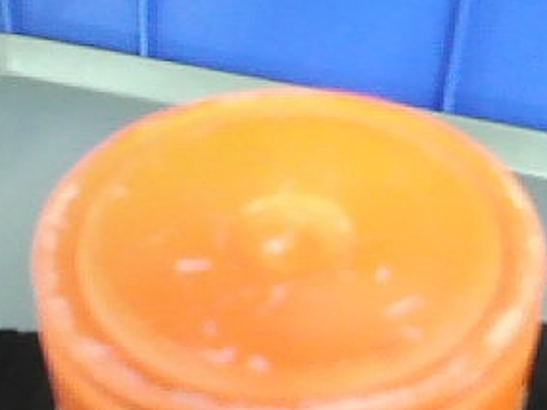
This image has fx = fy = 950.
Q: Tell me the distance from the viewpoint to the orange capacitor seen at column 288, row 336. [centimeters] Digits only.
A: 7.5
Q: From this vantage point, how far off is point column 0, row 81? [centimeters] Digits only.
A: 43.2
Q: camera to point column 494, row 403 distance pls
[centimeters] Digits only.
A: 7.7
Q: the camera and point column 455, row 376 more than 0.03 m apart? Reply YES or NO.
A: YES.
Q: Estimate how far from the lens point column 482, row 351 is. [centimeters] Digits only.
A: 7.5
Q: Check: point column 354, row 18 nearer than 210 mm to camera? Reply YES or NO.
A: NO.
